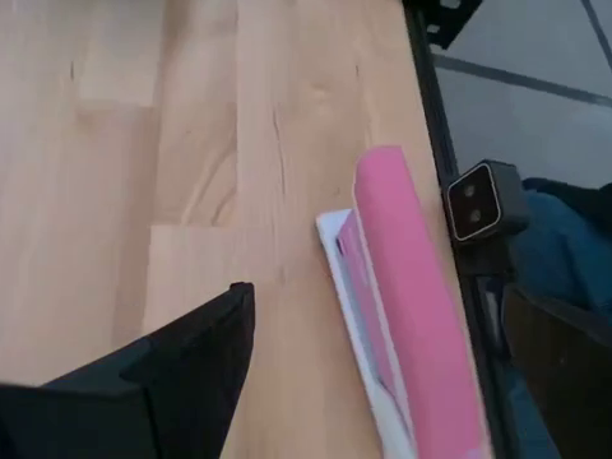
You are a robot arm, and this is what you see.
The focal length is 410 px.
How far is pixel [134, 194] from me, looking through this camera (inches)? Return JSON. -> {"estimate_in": 9.0}
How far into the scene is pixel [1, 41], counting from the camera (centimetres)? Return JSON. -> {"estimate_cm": 25.6}
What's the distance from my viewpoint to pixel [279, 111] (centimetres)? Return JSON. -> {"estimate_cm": 28.2}
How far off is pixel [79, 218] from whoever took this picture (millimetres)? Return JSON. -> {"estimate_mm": 217}
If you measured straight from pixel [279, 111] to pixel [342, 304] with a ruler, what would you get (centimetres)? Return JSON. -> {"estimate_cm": 13.7}
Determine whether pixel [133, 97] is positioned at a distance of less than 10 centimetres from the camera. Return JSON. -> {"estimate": false}
